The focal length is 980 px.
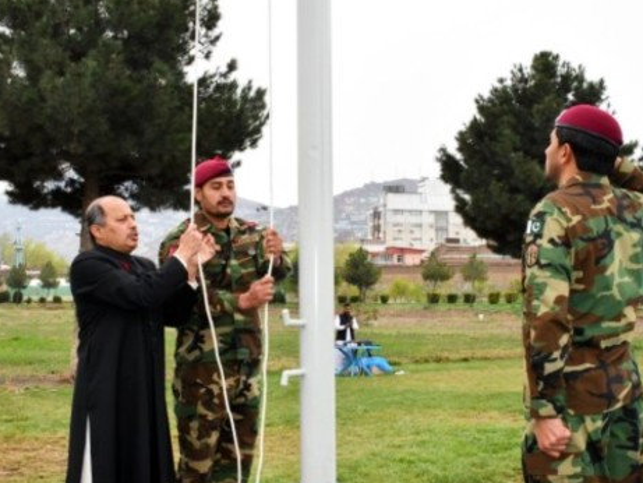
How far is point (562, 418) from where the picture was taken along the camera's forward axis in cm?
218

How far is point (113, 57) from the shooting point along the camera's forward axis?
11.5 meters

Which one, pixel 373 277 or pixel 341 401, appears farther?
pixel 373 277

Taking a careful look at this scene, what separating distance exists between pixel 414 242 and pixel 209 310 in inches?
1826

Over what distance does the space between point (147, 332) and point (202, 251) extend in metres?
0.29

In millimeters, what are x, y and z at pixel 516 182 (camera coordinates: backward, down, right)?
(-18724, -1128, 3720)

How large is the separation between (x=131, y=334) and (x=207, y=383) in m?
0.42

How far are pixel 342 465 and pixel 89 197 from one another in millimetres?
6382

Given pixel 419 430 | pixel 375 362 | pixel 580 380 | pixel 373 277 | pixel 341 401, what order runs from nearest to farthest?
pixel 580 380 → pixel 419 430 → pixel 341 401 → pixel 375 362 → pixel 373 277

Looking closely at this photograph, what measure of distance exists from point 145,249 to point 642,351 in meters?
14.3

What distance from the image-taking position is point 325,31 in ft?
9.01

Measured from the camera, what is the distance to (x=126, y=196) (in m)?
12.4

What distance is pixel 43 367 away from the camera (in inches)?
519

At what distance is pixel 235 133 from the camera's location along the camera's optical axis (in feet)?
40.5

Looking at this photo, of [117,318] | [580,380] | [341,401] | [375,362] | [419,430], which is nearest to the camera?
[580,380]

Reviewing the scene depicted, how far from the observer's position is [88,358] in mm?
2718

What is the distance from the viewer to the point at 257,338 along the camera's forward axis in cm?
320

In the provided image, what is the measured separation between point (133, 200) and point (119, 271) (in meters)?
9.75

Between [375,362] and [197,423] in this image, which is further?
[375,362]

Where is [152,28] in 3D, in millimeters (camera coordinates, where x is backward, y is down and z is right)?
(-12010, -2579, -2047)

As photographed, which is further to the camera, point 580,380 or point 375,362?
point 375,362

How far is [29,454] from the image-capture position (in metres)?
7.76

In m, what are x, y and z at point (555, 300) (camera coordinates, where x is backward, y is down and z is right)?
(-2.13, 0.13, 0.51)
